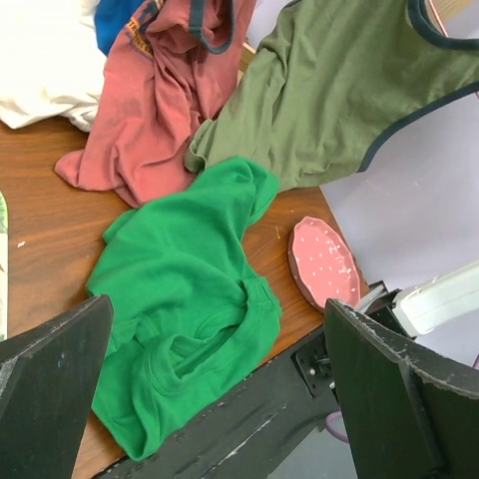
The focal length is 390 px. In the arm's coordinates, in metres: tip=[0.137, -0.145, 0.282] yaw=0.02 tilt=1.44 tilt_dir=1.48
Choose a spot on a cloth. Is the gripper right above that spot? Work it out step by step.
Cloth: pixel (28, 57)
Going straight down, the gripper lands at: (16, 404)
Gap right in the image ~ -0.093 m (measured parallel to the ground, though from here the point appears right of the landing spot)
Gap up in the image ~ 0.331 m
Image right, in the arm's axes = (cos(yaw), sin(yaw)) = (cos(0.02), sin(0.02)) = (1.000, 0.020)
Image up, in the arm's axes = (-sin(yaw), cos(yaw)) = (-0.020, 1.000)
Move = gap right * image right + gap up * image up = -0.093 * (1.000, 0.020) + 0.331 * (-0.020, 1.000) = (-0.100, 0.329) m
Goal = tip + move = (0.137, -0.145) + (-0.100, 0.329) = (0.037, 0.184) m
Distance to move = sqrt((-0.100)**2 + 0.329**2) = 0.344 m
Lined up (within 0.02 m)? 0.344 >= 0.02, so no
